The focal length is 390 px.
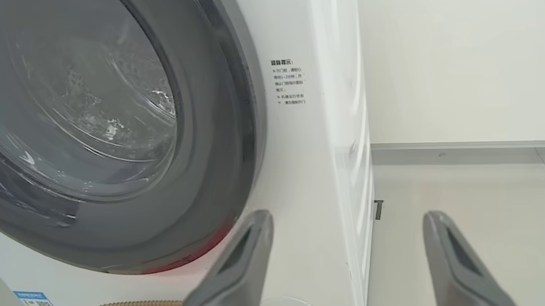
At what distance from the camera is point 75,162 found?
0.549 metres

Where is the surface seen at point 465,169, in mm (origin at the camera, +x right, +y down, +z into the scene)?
(508, 40, 961)

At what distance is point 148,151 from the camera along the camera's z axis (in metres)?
0.500

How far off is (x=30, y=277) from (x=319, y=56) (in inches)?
22.59

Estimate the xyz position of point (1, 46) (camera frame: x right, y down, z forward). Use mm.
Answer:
(-307, -121, 495)

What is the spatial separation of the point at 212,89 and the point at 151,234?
0.203 m

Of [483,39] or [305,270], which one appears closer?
[305,270]

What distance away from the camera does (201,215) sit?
1.387 feet

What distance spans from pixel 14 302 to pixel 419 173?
974 mm

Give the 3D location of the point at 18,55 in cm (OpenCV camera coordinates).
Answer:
(-29.0, -11.1, 49.6)

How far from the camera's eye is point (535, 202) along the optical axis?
2.569 feet

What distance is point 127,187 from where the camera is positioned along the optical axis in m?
0.496

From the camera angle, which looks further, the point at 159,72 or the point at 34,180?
the point at 34,180

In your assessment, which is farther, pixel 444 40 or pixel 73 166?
pixel 444 40

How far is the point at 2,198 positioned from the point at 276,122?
0.368 metres

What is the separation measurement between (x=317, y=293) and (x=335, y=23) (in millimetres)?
337

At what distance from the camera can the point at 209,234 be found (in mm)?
432

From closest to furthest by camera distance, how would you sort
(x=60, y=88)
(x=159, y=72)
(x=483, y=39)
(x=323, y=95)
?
1. (x=323, y=95)
2. (x=159, y=72)
3. (x=60, y=88)
4. (x=483, y=39)

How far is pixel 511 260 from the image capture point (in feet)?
2.148

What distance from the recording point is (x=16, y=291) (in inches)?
26.28

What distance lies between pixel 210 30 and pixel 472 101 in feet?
2.488

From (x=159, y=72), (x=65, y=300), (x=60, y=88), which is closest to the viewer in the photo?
(x=159, y=72)

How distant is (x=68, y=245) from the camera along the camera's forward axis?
1.683 feet
